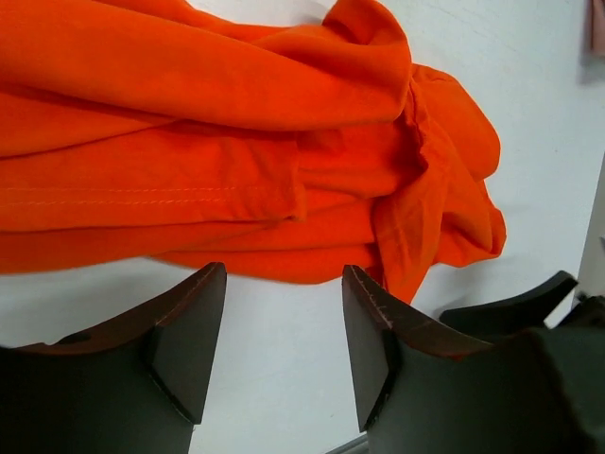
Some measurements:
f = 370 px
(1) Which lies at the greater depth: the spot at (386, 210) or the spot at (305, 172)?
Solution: the spot at (386, 210)
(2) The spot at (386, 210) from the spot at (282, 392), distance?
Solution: 0.154m
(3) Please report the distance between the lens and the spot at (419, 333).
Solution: 0.078m
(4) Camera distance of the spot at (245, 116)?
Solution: 0.183m
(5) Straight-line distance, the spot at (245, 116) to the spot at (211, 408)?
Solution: 0.185m
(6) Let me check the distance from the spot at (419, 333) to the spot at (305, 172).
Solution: 0.160m
